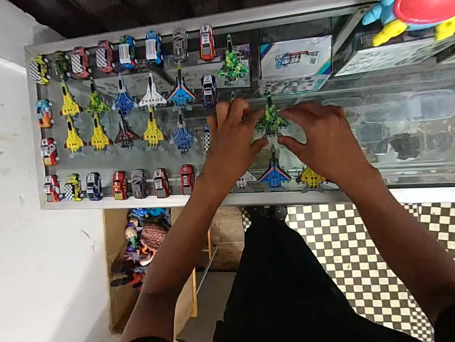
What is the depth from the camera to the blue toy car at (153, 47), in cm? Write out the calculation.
Edge pixels: (151, 30), (155, 64)
True size across the view ≈ 7.0 cm
Size in pixels = sqrt((155 - 151)^2 + (64 - 30)^2) = 34 px
Focal length ≈ 190 px
Depth = focal length * true size / size in pixels = 190 * 7.0 / 34 = 39.1 cm
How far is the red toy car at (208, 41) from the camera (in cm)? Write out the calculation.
Edge pixels: (207, 25), (207, 61)
True size across the view ≈ 7.3 cm
Size in pixels = 61 - 25 = 36 px
Depth = focal length * true size / size in pixels = 190 * 7.3 / 36 = 38.5 cm
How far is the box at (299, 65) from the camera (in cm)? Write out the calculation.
Edge pixels: (259, 65), (331, 65)
True size across the view ≈ 19.8 cm
Size in pixels = 331 - 259 = 72 px
Depth = focal length * true size / size in pixels = 190 * 19.8 / 72 = 52.2 cm
